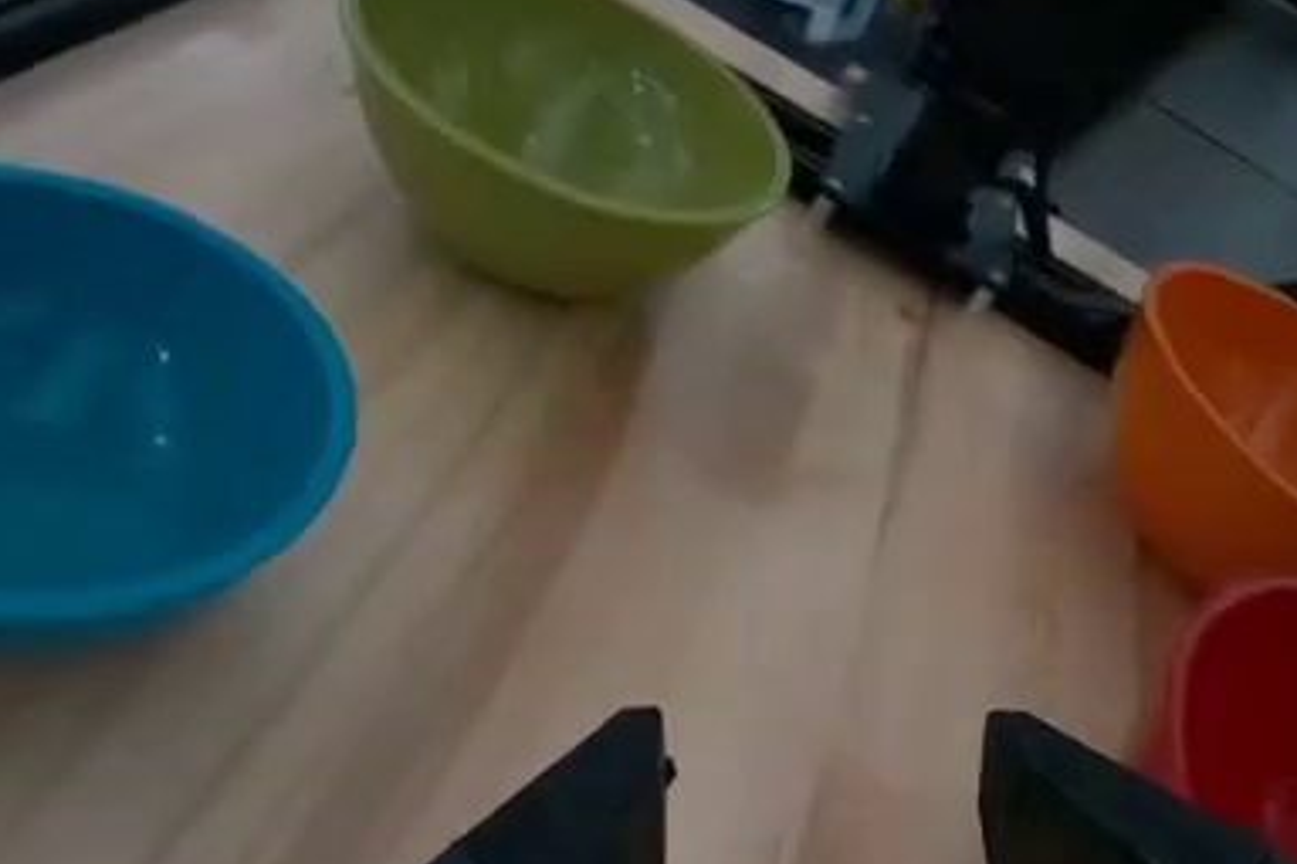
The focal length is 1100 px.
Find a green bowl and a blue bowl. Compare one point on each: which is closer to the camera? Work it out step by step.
Green bowl: pixel (584, 150), depth ≈ 50.2 cm
Blue bowl: pixel (5, 387), depth ≈ 30.5 cm
Comparison: 30.5 < 50.2
Closer: blue bowl
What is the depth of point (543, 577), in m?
0.38
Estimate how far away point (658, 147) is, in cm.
50.7
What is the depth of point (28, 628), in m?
0.23
